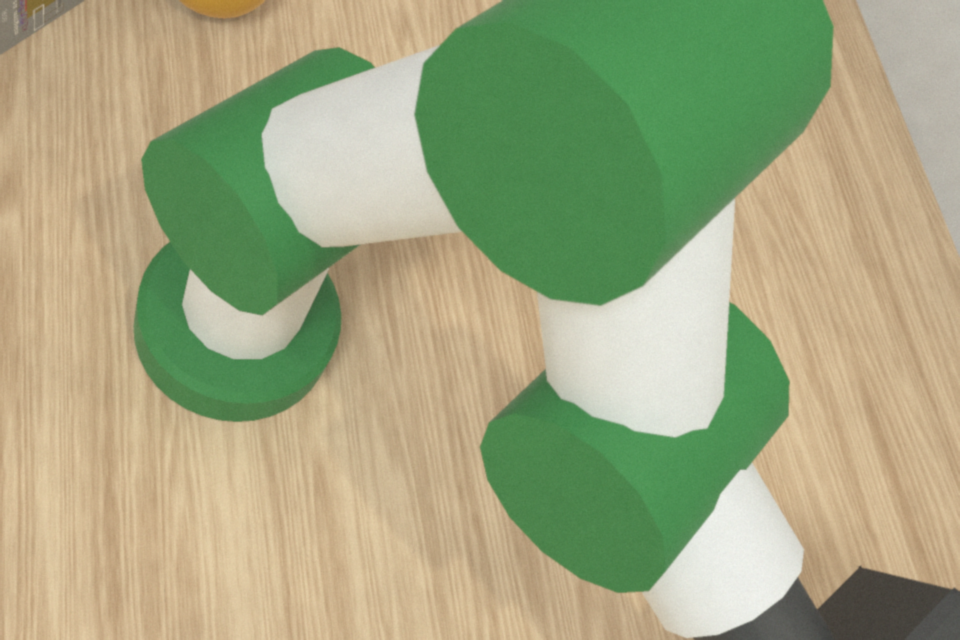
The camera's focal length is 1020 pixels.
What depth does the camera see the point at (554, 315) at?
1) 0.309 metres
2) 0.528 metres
1
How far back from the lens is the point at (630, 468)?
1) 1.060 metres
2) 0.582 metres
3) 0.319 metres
3
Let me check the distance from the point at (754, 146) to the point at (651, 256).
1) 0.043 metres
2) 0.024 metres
1
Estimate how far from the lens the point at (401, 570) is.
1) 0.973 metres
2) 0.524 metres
2
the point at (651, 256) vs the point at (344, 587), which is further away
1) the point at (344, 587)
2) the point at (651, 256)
1
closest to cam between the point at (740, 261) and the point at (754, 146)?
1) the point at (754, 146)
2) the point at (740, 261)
1
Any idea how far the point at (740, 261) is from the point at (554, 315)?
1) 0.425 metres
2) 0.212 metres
1
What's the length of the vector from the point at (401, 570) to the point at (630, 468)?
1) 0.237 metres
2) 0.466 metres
1
